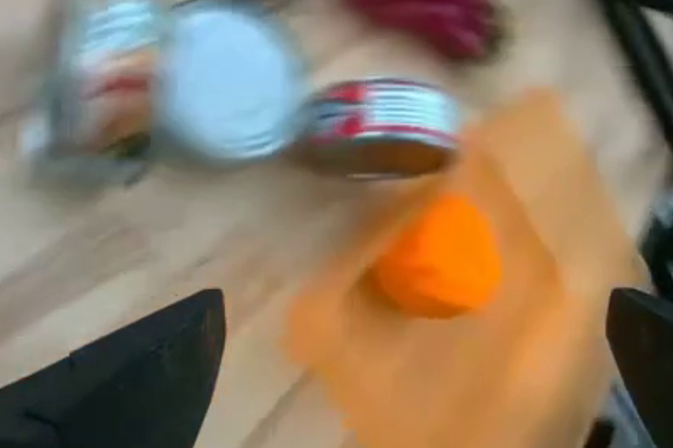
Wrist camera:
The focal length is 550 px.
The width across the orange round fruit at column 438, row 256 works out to 3.0 inches.
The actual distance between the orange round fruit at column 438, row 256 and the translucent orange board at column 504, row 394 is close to 5.9 inches.
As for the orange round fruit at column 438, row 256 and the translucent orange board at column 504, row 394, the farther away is the translucent orange board.
